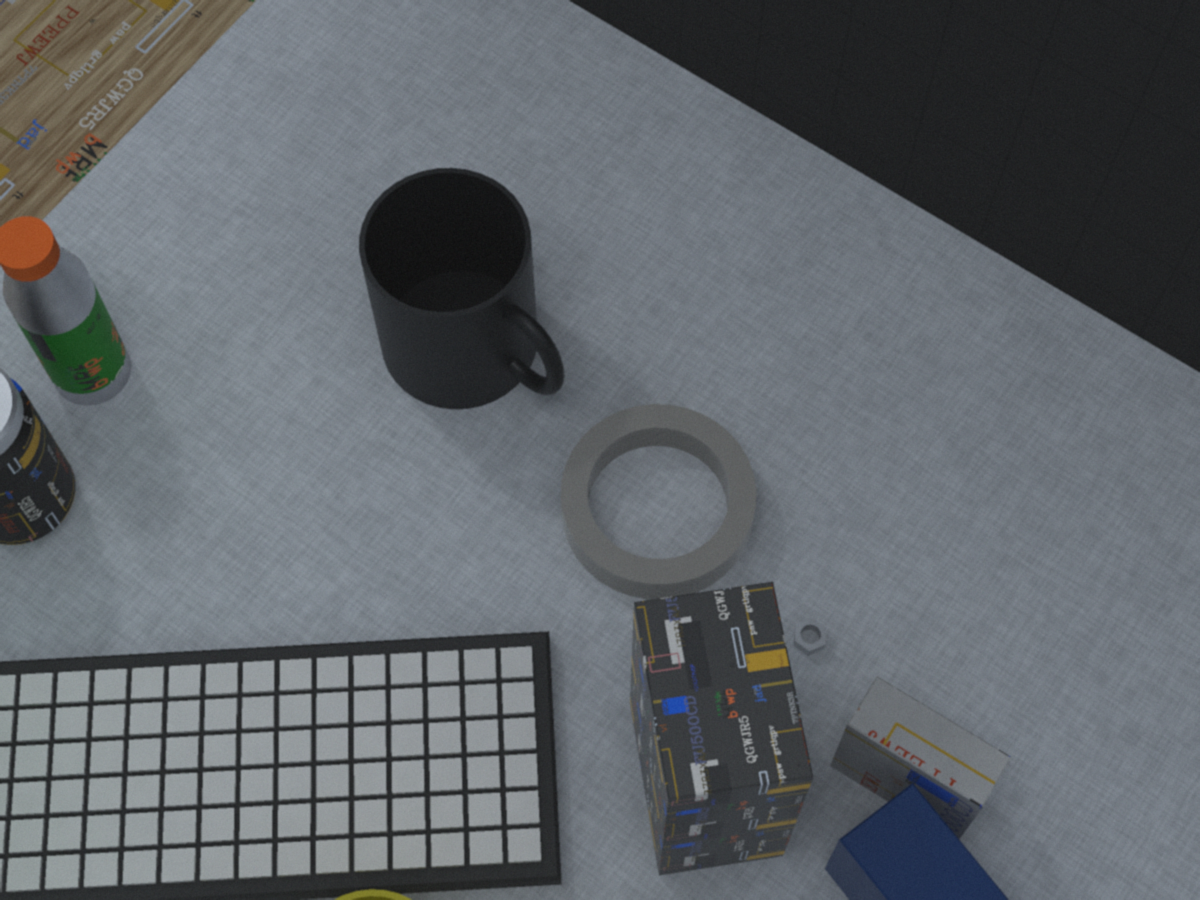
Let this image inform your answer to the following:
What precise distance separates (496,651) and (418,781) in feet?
0.26

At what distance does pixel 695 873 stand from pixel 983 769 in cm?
15.7

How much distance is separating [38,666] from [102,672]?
0.114 feet

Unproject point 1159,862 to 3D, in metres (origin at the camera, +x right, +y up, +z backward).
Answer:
(0.281, -0.207, -0.966)

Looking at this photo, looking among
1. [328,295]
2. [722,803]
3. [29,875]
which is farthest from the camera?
[328,295]

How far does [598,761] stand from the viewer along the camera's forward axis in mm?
988

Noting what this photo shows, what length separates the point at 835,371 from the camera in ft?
3.54

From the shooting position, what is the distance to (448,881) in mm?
949

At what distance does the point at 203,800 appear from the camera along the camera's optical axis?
3.160 feet

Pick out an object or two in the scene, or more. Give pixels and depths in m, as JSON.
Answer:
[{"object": "keyboard", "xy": [280, 771], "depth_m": 0.969}, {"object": "box", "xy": [717, 727], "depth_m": 0.835}]

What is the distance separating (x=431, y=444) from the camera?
1.06 m

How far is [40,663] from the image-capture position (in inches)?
39.22

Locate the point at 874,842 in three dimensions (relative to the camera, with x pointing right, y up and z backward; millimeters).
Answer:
(129, -184, -904)

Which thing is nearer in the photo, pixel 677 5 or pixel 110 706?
pixel 110 706

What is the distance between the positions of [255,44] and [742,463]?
409 millimetres

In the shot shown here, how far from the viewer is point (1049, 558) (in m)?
1.03

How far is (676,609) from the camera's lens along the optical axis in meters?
0.86

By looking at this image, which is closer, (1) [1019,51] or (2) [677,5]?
(1) [1019,51]
